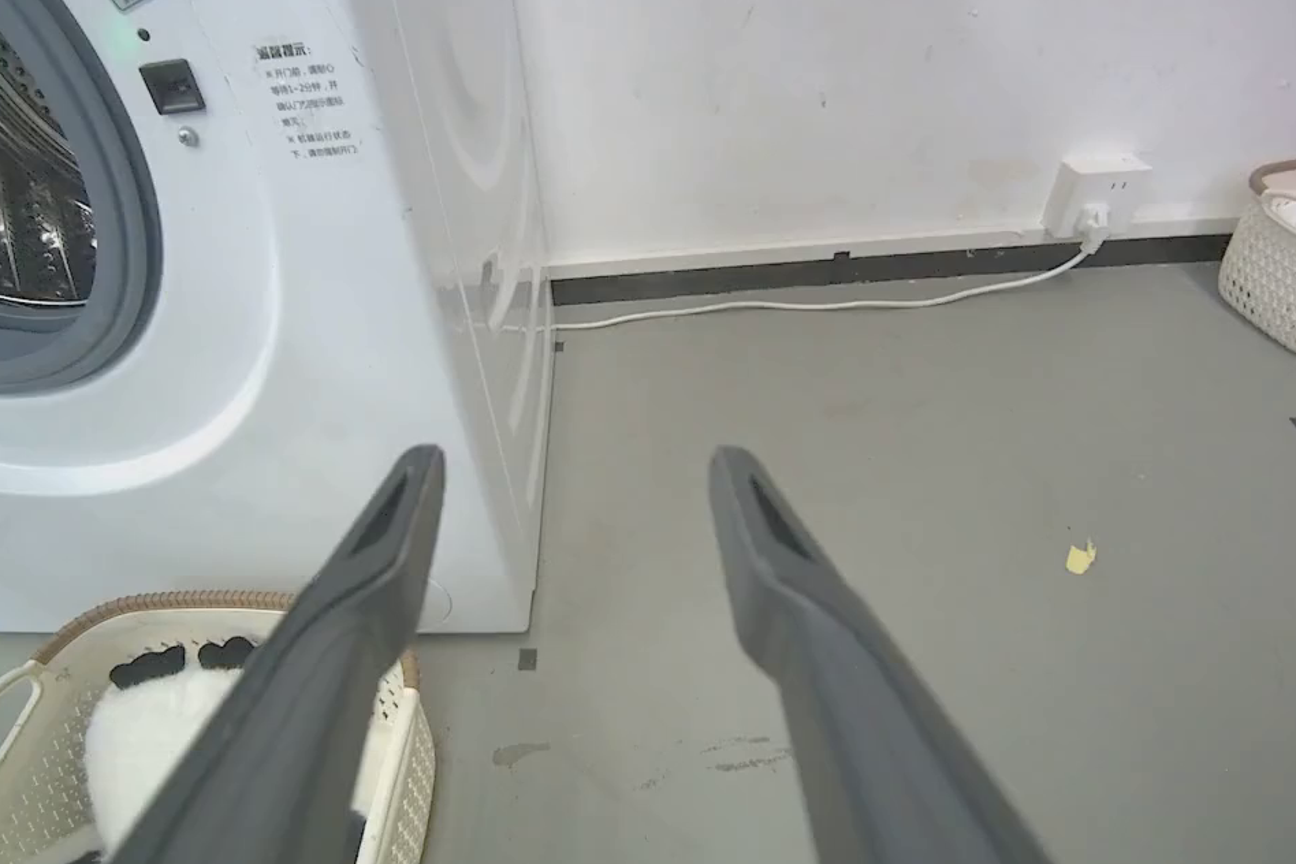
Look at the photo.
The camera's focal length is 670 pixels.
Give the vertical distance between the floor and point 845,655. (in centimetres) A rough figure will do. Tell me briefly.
It's 48 cm up.
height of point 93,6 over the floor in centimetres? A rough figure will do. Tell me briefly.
It's 51 cm up.
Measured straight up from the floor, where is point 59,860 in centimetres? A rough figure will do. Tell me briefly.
It's 6 cm up.
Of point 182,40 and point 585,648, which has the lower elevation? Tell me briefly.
Point 585,648 is lower.
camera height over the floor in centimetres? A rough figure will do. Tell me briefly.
The camera is at 56 cm.
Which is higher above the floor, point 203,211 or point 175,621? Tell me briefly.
It's point 203,211.
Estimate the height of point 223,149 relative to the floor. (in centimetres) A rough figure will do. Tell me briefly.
It's 45 cm up.
